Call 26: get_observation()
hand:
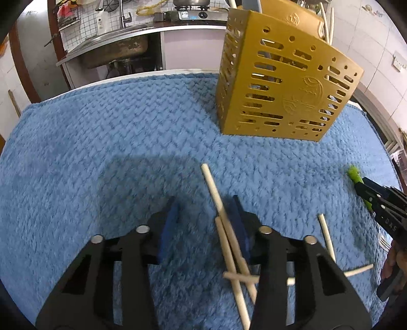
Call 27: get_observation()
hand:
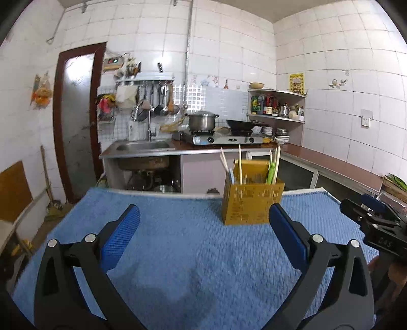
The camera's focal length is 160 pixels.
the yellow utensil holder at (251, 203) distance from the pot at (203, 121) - 41.8 inches
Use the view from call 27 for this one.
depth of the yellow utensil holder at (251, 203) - 15.1 inches
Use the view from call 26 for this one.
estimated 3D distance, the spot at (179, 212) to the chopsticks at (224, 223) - 1.5 inches
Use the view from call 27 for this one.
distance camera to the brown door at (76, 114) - 49.0 inches
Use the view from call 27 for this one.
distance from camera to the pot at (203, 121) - 52.6 inches
